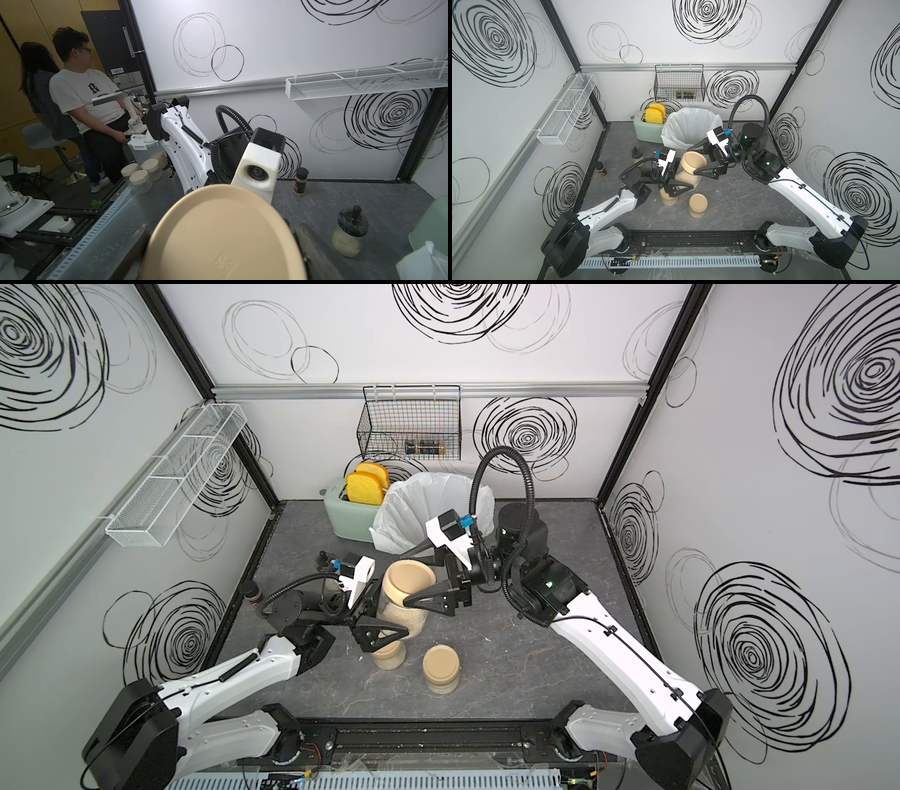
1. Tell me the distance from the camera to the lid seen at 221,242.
7.6 cm
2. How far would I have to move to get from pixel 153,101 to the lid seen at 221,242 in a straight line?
72.9 cm
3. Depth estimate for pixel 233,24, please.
55.0 cm
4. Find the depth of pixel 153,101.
70.5 cm
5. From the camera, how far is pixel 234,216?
8.2 cm
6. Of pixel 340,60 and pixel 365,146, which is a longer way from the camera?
pixel 365,146
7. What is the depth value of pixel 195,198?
8.7 cm
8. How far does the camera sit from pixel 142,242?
7.7 cm
